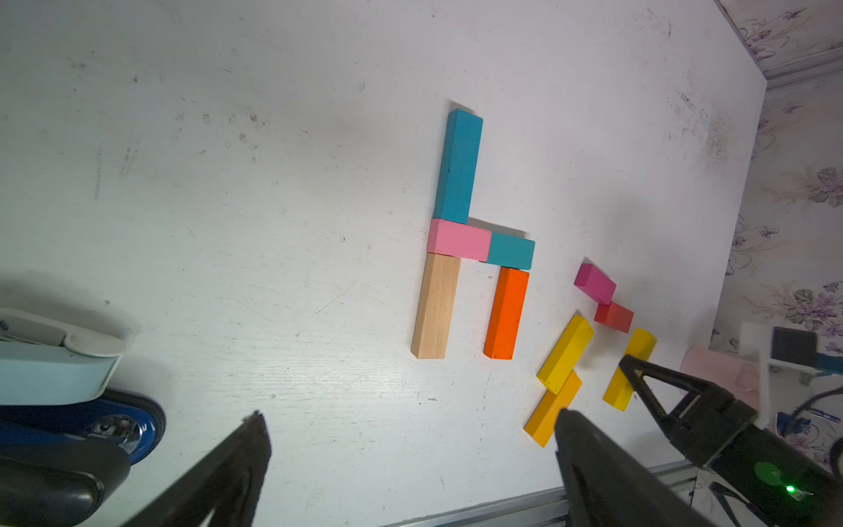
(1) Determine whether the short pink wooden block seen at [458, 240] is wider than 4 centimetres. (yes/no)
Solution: No.
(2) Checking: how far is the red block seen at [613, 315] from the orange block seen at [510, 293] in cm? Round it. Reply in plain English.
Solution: That's roughly 18 centimetres.
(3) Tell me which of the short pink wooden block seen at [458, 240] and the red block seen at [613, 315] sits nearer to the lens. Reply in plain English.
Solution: The nearer one is the short pink wooden block.
